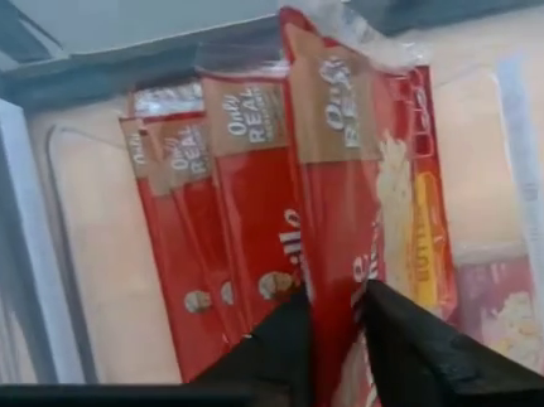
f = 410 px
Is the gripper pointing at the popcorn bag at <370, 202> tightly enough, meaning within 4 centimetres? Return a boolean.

True

